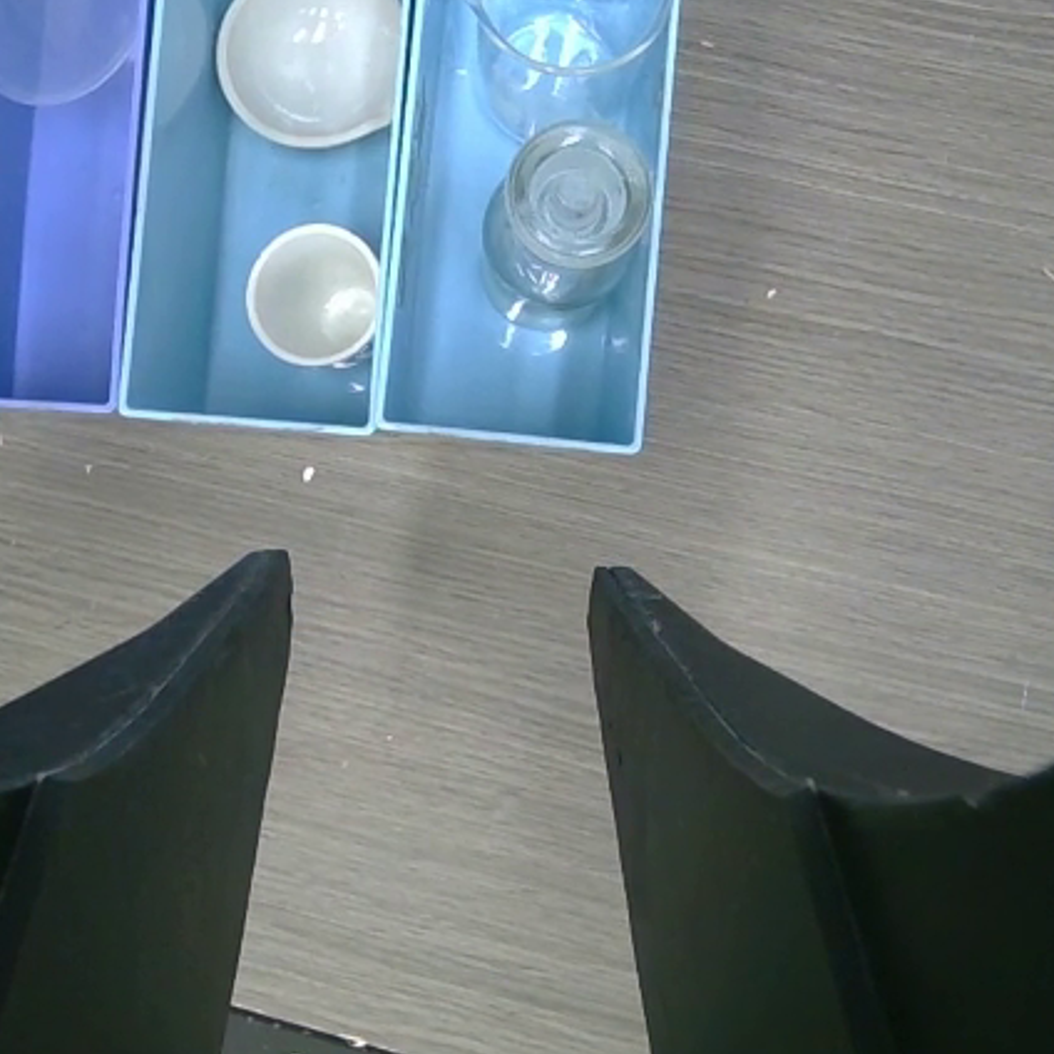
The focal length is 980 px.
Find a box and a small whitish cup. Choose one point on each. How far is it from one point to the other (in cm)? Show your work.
Box: at (11, 192), depth ≈ 33.4 cm
Small whitish cup: at (314, 279), depth ≈ 31.1 cm
Gap in the image plane ≈ 11.4 cm
Depth gap = 33.4 − 31.1 = 2.3 cm
Straight-line distance = √(gap in the image plane² + depth gap²) = √(11.4² + 2.3²) = 11.6 cm
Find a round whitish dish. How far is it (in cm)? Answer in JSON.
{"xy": [309, 38], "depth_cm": 32.5}
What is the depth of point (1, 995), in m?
0.063
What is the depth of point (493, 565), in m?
0.340
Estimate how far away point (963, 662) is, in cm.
32.9
